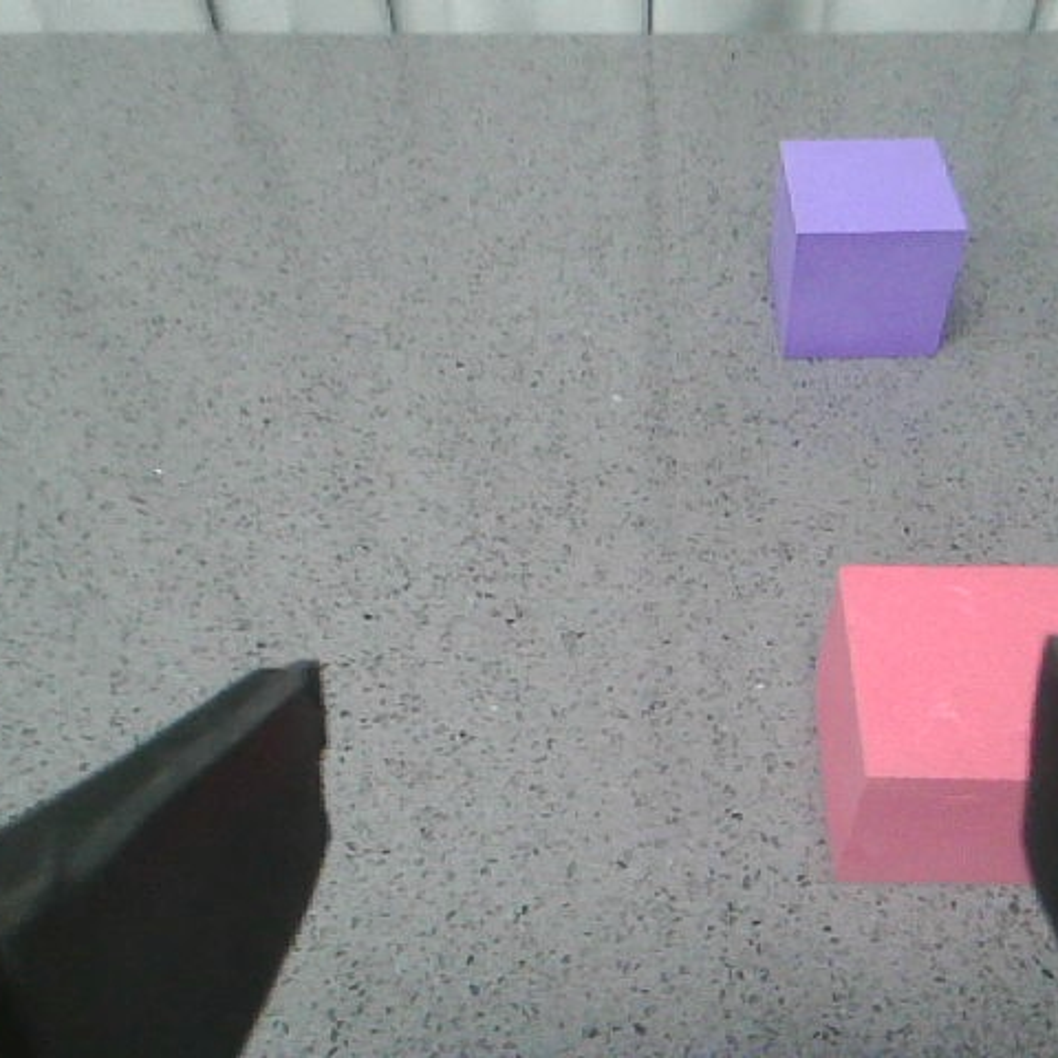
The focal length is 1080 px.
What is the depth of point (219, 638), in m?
0.34
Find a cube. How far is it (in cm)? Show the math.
Pixel: (933, 649)
Endpoints: (953, 567), (953, 880)
Span in pixels = 880 - 567 = 313 px
True span ≈ 8.0 cm
Depth = focal length * true span / span in pixels = 1080 * 8.0 / 313 = 27.6 cm
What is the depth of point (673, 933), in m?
0.28
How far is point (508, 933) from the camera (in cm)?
27.8
